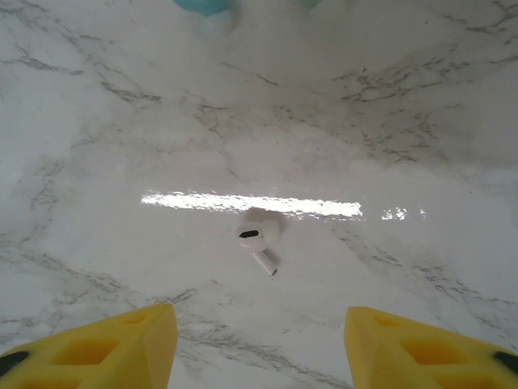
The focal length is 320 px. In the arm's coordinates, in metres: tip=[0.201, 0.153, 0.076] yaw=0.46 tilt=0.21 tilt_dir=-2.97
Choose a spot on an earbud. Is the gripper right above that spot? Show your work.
Earbud: at (257, 241)
Where the gripper would land: (290, 215)
Error right in the image: about -0.014 m
Error up in the image: about -0.010 m
Image right, in the arm's axes = (cos(yaw), sin(yaw)) = (cos(0.46), sin(0.46)) = (0.896, 0.444)
Image up, in the arm's axes = (-sin(yaw), cos(yaw)) = (-0.444, 0.896)
Move = error right * image right + error up * image up = -0.014 * (0.896, 0.444) + (-0.010) * (-0.444, 0.896) = (-0.008, -0.015) m
Goal = tip + move = (0.201, 0.153) + (-0.008, -0.015) = (0.193, 0.138) m
Distance to move = sqrt((-0.008)^2 + (-0.015)^2) = 0.017 m
Lined up (within 0.02 m)? 0.017 < 0.02, so yes
